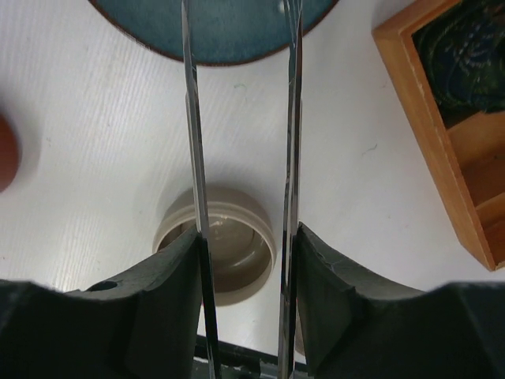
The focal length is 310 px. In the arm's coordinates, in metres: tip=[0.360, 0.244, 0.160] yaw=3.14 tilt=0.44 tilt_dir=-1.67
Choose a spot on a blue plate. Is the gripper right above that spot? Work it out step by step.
Blue plate: pixel (221, 35)
Where the gripper would land: (241, 138)
Gap right in the image ≈ -0.015 m
Gap up in the image ≈ 0.085 m
Image right, in the arm's axes = (cos(yaw), sin(yaw)) = (cos(3.14), sin(3.14)) = (-1.000, 0.002)
Image up, in the arm's axes = (-sin(yaw), cos(yaw)) = (-0.002, -1.000)
Move = gap right × image right + gap up × image up = -0.015 × (-1.000, 0.002) + 0.085 × (-0.002, -1.000) = (0.015, -0.085) m
New position = tip + move = (0.360, 0.244) + (0.015, -0.085) = (0.375, 0.159) m
Length of the move = √(0.015² + (-0.085)²) = 0.086 m
Lined up (within 0.02 m)? 0.086 ≥ 0.02, so no
